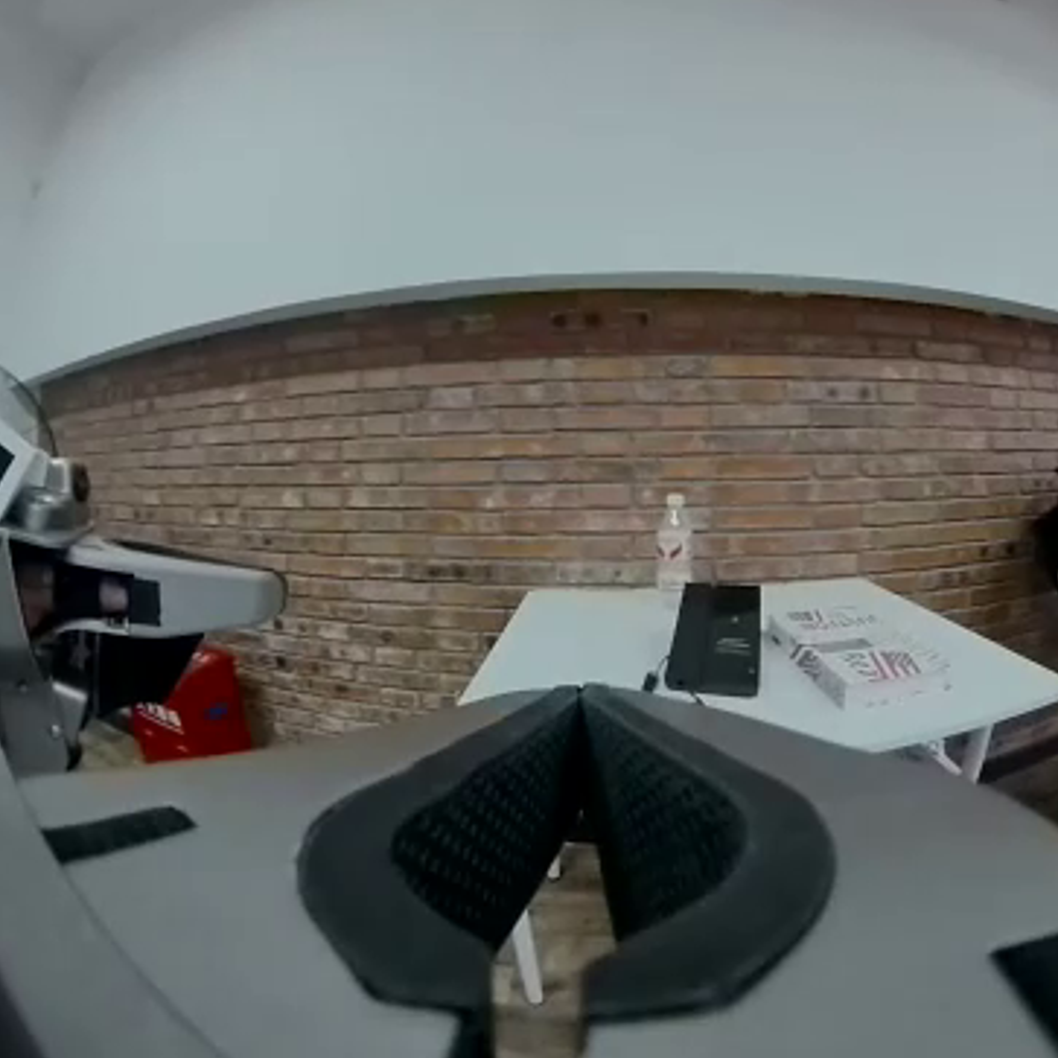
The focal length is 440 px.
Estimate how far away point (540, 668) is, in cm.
62.2
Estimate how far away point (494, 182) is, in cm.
86.5
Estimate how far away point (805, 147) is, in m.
0.82
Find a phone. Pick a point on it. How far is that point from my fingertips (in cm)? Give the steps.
Where the fingertips would meet: at (553, 679), depth ≈ 10.7 cm
Phone: at (715, 636), depth ≈ 57.0 cm
Forward = object depth − fingertip depth = 57.0 − 10.7 = 46.3 cm
Right of the fingertips ≈ 19.1 cm
Down from the fingertips ≈ 17.4 cm
Total distance = √(forward² + right² + down²) = √(46.3² + 19.1² + 17.4²) = 53.0 cm
